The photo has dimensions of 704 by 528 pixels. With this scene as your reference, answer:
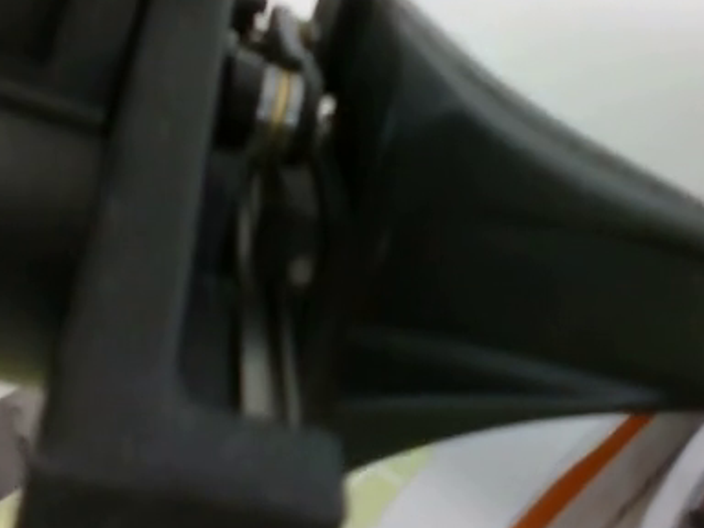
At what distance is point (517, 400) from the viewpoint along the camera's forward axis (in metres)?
0.136

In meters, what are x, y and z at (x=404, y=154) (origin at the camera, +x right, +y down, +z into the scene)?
(0.006, -0.012, 0.120)

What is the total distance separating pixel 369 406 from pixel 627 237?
0.037m

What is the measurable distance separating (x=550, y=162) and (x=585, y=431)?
0.072 m

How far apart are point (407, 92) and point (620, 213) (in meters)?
0.030

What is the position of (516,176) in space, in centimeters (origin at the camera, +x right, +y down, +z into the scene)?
(1.8, -1.0, 12.4)

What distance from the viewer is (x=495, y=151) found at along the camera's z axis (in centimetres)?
12.2

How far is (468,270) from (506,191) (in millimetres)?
10

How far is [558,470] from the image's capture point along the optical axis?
0.581ft

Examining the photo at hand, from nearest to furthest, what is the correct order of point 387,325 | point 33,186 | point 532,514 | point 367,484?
1. point 33,186
2. point 387,325
3. point 532,514
4. point 367,484

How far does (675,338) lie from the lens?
0.465 feet

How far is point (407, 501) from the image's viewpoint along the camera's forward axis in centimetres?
17.5

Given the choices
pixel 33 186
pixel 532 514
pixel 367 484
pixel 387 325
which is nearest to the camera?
pixel 33 186

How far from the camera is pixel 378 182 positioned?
0.397ft

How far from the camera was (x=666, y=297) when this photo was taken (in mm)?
138

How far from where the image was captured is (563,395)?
5.45 inches

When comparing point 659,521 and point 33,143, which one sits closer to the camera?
point 33,143

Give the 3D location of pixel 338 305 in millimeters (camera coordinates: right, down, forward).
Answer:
(-2, 5, 125)

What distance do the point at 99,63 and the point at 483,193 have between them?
0.044 metres

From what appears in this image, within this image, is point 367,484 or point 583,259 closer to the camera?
point 583,259

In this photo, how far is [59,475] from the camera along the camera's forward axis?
68 millimetres

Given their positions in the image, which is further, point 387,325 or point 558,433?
point 558,433
